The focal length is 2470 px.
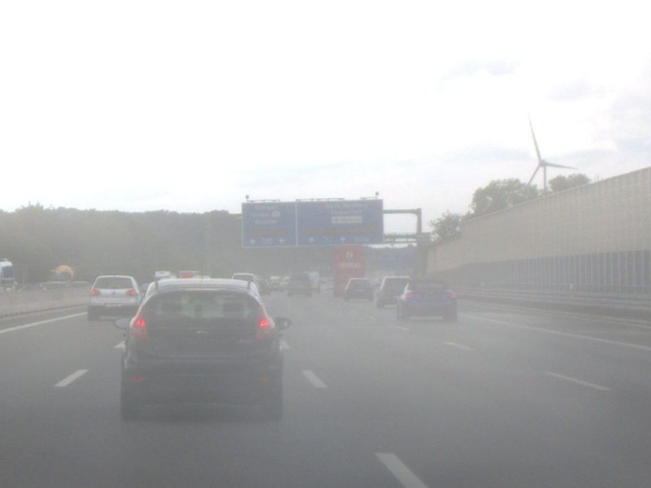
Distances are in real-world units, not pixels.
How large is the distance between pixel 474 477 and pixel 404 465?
1183 millimetres

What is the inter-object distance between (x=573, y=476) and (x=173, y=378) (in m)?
5.78

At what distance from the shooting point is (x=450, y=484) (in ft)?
58.5

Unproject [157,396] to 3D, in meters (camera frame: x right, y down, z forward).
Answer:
(-1.59, 1.43, 23.40)

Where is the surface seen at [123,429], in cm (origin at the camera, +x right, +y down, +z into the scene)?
(-191, 175, 2334)

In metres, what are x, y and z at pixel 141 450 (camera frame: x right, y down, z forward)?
(-1.53, 1.71, 20.53)

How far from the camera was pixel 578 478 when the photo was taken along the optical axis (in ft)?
59.9

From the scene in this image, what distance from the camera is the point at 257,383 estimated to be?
23307mm

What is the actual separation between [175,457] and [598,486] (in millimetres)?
3701

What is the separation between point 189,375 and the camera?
23306 mm

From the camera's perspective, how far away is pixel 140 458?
1945 centimetres

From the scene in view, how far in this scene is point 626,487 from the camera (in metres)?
17.6

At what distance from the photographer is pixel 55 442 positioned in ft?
70.1

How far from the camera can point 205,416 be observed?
2524cm

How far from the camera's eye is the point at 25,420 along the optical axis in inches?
973
